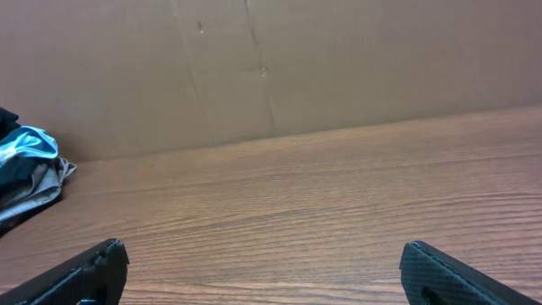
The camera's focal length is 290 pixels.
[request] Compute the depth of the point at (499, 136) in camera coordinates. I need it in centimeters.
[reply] approximately 47.7 centimeters
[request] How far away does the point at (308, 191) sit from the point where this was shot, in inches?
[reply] approximately 17.5 inches
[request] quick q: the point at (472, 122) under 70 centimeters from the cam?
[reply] yes
